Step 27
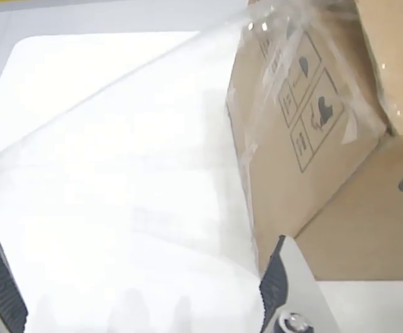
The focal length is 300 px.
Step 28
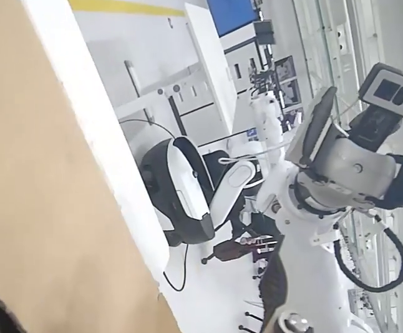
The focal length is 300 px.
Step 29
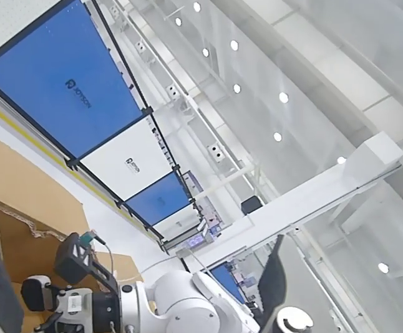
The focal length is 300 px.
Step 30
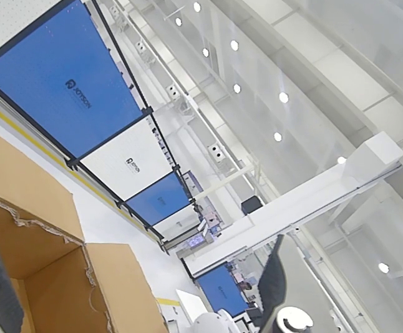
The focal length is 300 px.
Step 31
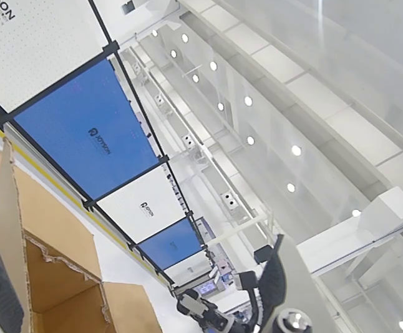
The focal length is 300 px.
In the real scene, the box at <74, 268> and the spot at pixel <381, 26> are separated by 227.0 inches, point to point.
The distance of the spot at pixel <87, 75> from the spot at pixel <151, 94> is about 230.1 inches.
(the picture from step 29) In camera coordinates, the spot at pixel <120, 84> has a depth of 117.2 inches.
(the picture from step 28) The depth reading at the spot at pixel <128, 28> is 101.7 inches.
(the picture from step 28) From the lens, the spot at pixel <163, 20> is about 138.8 inches away.
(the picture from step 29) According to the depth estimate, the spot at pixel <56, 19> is 88.6 inches from the camera.
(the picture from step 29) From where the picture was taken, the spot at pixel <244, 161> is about 301.2 inches away.
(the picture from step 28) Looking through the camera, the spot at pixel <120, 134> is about 22.7 inches away.
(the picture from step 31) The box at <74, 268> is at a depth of 19.0 inches.
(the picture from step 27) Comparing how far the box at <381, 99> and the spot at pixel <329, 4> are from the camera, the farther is the spot at pixel <329, 4>.
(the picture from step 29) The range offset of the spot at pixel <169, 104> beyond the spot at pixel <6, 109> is 202.9 inches.
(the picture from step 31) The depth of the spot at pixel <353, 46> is 222.5 inches.
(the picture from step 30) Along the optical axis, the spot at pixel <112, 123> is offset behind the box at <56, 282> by 108.7 inches.
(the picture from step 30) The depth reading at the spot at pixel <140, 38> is 310.6 inches.
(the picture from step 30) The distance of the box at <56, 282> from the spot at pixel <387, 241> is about 279.4 inches.
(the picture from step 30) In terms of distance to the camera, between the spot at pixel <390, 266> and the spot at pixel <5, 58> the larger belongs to the spot at pixel <390, 266>.
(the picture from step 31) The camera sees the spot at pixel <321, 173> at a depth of 265.5 inches.
